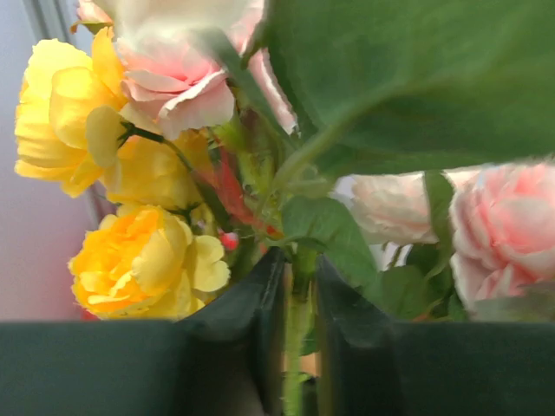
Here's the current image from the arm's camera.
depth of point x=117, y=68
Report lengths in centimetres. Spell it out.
fourteen centimetres
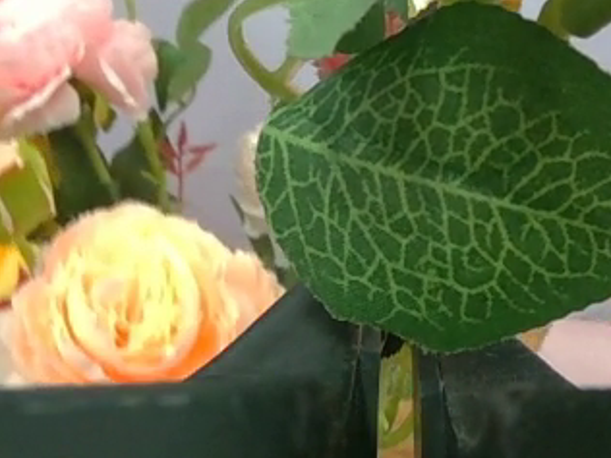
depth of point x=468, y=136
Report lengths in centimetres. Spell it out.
nine centimetres
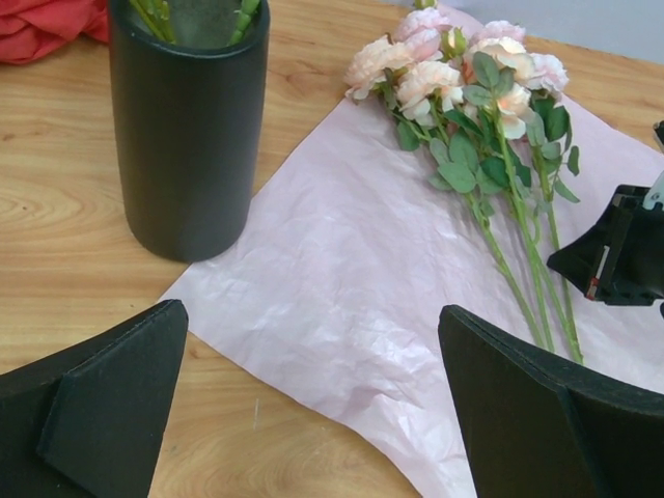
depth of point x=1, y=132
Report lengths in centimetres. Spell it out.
thirty-six centimetres
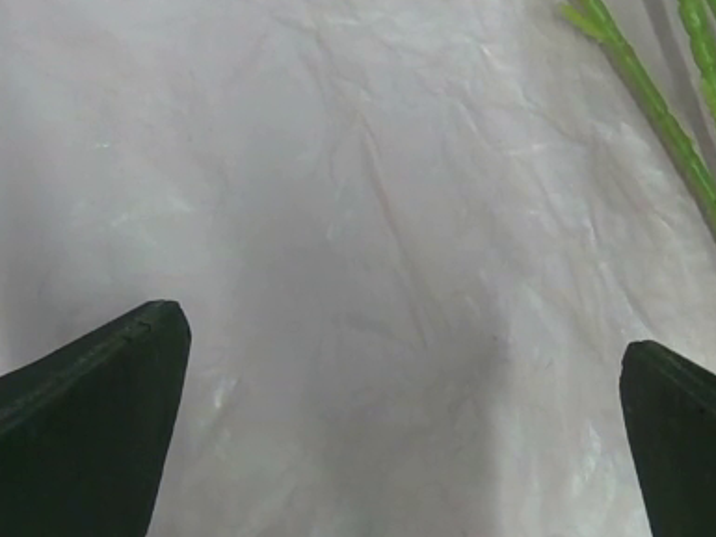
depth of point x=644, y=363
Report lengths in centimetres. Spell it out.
thirteen centimetres
